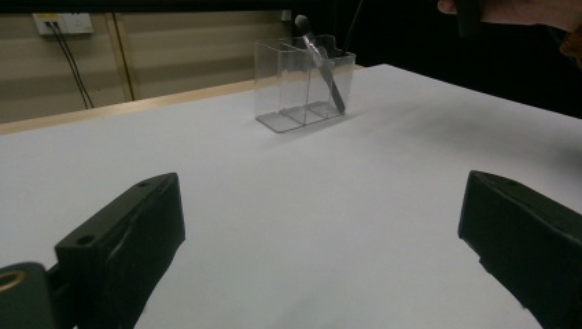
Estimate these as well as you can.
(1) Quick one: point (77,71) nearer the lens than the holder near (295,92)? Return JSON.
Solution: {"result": false}
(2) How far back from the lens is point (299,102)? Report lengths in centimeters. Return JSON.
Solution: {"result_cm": 36.9}
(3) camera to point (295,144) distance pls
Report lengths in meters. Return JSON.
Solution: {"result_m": 0.354}
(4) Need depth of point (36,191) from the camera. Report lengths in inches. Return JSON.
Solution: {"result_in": 10.0}
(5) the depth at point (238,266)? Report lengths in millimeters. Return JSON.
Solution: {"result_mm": 205}
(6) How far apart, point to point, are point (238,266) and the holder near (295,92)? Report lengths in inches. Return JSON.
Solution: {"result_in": 8.8}
